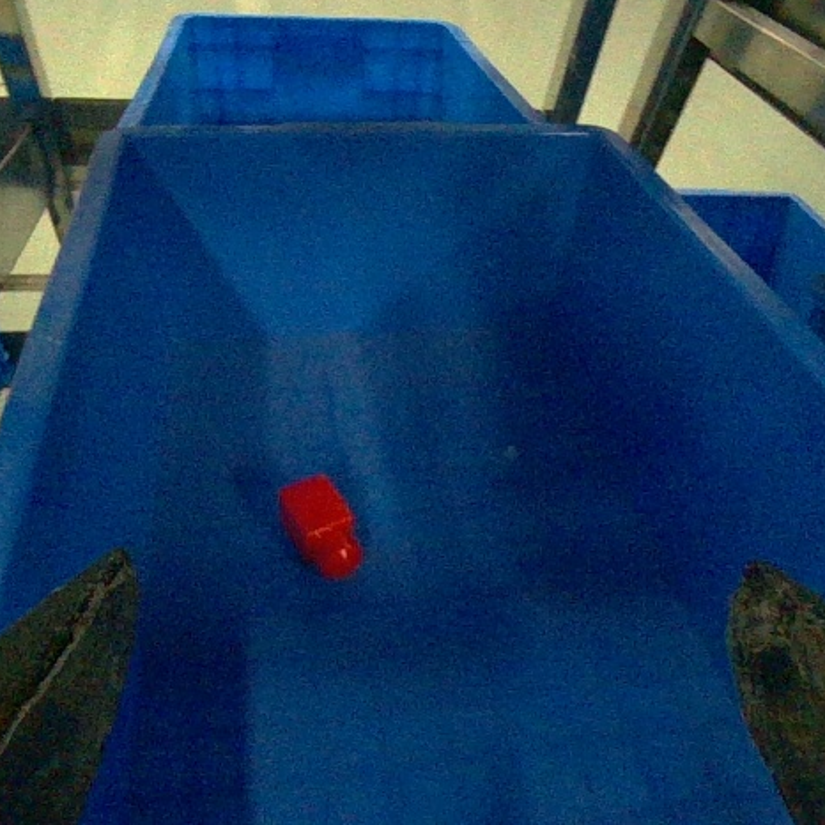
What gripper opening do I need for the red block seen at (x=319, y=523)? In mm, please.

39 mm

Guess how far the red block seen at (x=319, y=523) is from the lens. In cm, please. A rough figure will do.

40 cm

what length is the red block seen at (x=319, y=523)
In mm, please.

63 mm

